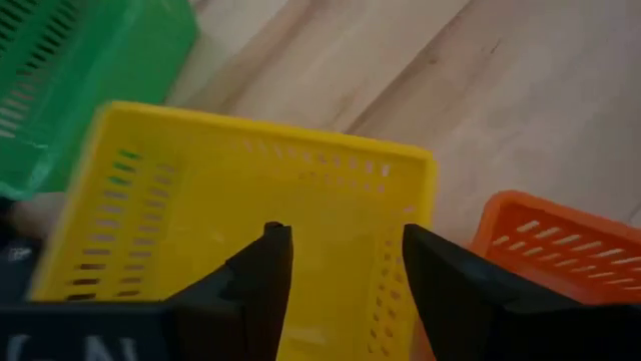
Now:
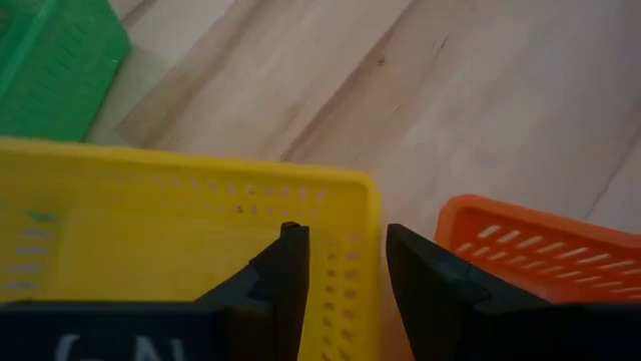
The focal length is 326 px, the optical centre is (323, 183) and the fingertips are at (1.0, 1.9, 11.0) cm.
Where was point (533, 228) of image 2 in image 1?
[572, 226]
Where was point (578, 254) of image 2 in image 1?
[613, 255]
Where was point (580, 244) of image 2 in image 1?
[617, 245]
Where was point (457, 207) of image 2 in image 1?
[501, 200]
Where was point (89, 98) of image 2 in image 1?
[166, 74]
